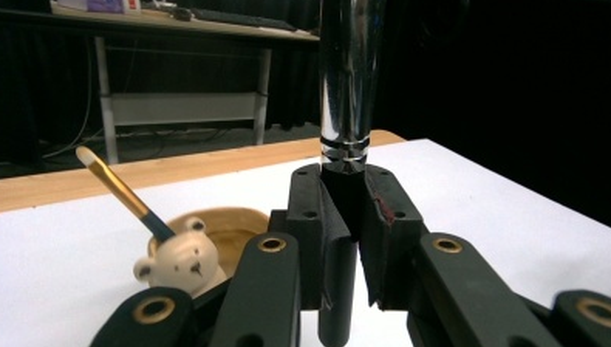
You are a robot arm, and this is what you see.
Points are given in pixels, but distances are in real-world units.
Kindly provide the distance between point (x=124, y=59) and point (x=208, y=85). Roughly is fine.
15 in
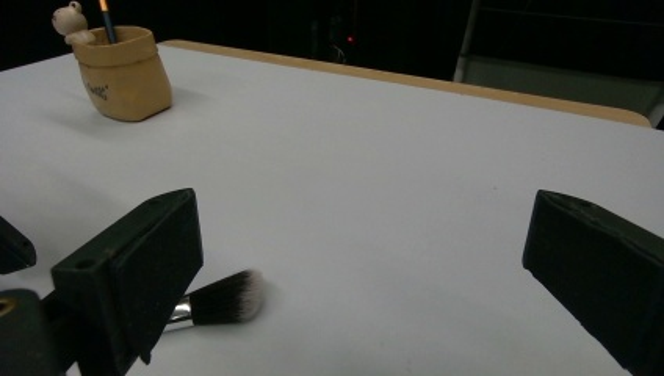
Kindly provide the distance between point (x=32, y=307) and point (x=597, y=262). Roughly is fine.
4 in
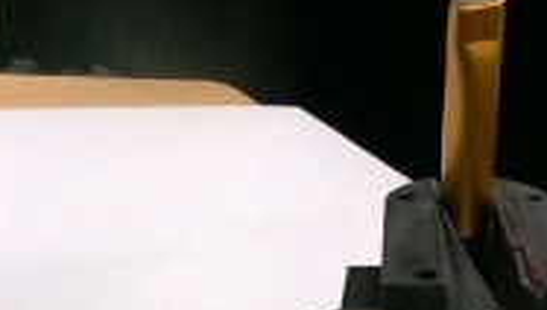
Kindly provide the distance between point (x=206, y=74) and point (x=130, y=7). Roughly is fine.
31 in
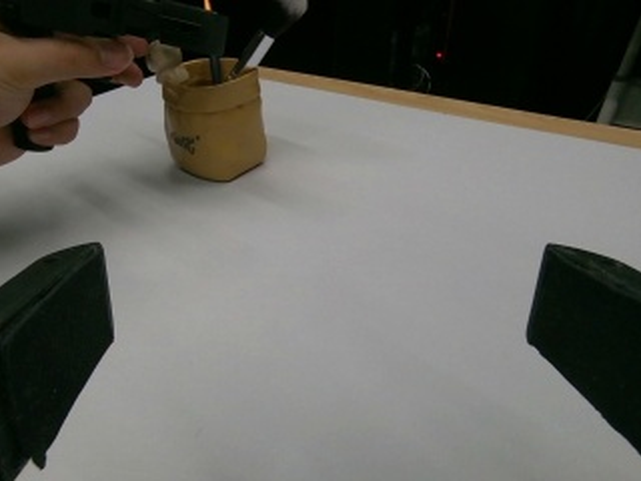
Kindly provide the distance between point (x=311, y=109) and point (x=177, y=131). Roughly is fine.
7 in
